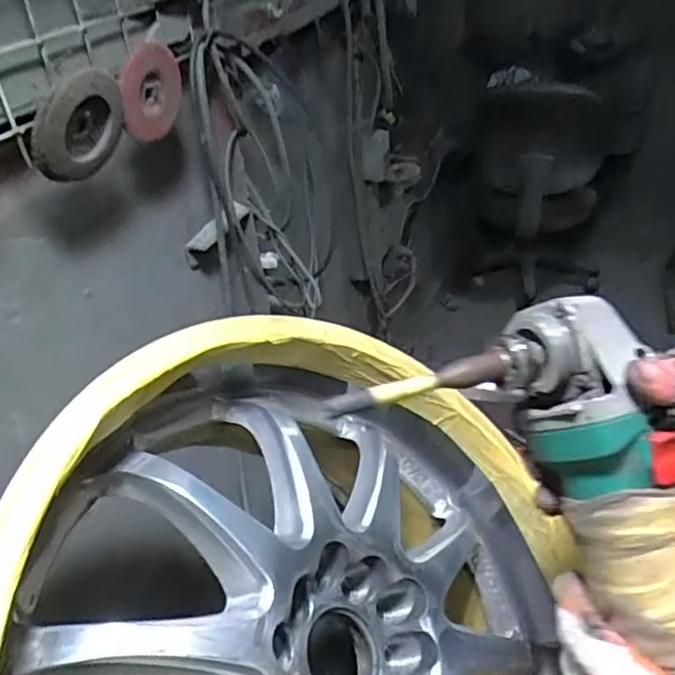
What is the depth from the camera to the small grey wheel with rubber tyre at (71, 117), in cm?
55.5
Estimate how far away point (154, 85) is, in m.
0.633
